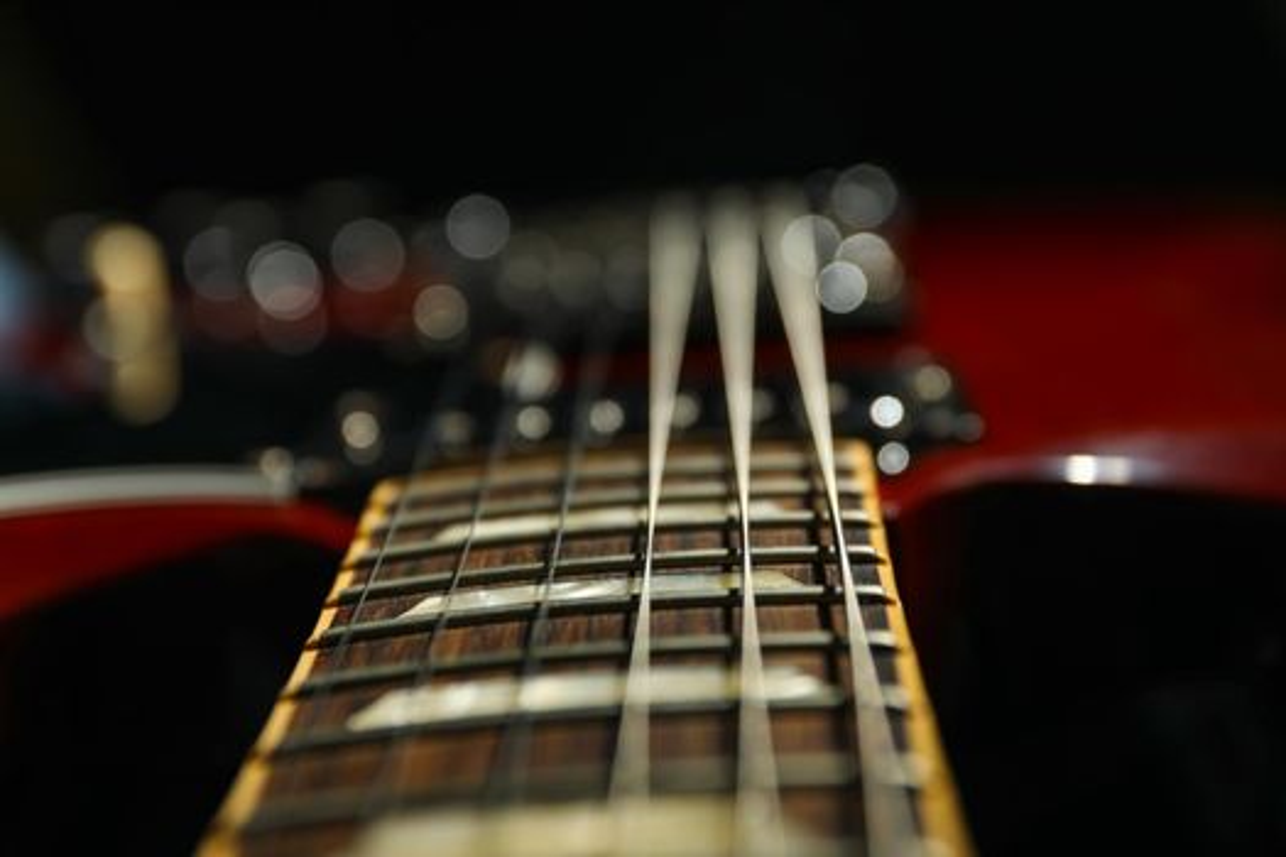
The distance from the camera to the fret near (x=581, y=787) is 0.169 metres.
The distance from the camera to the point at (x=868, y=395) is 0.232 metres.
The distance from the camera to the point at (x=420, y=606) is 0.195 metres.
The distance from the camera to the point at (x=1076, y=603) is 0.223 metres.
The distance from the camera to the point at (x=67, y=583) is 0.215 metres.
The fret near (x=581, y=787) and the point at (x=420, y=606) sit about 0.032 metres from each other.
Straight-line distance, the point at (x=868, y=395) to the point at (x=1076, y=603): 0.030 metres.
